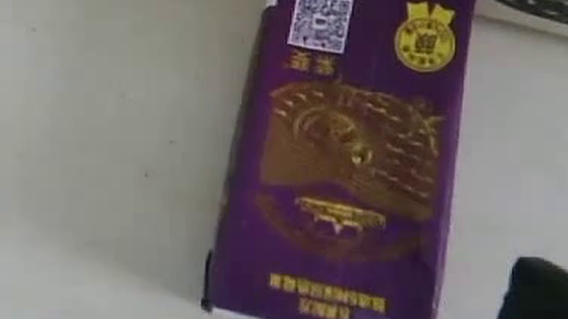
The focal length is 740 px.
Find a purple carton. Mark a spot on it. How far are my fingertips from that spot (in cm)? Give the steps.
Where the fingertips would meet: at (199, 306), depth ≈ 12.0 cm
Purple carton: at (334, 219), depth ≈ 16.7 cm
Ahead = object depth − fingertip depth = 16.7 − 12.0 = 4.7 cm
Right of the fingertips ≈ 3.0 cm
Down from the fingertips ≈ -0.7 cm
Distance = √(ahead² + right² + down²) = √(4.7² + 3.0² + (-0.7)²) = 5.6 cm
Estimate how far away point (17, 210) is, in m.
0.201
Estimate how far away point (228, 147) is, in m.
0.202
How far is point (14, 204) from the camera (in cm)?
20.2
